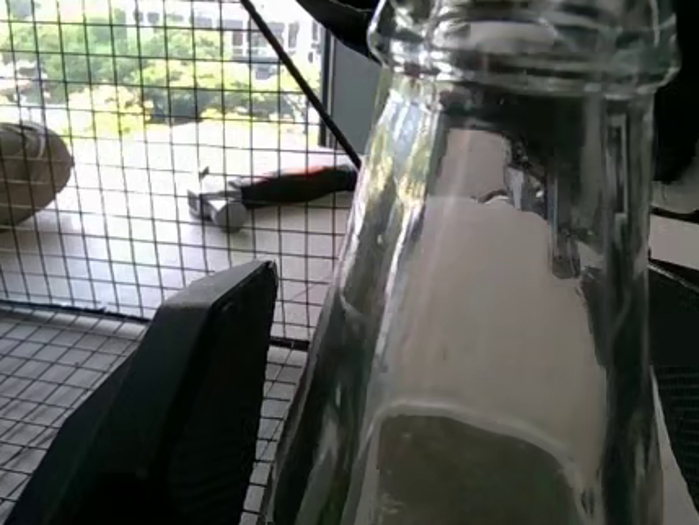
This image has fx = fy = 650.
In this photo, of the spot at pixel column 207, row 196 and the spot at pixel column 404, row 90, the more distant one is the spot at pixel column 207, row 196.
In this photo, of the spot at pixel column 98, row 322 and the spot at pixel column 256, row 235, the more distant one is the spot at pixel column 256, row 235.
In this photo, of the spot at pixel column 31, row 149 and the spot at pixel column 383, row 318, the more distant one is the spot at pixel column 31, row 149.
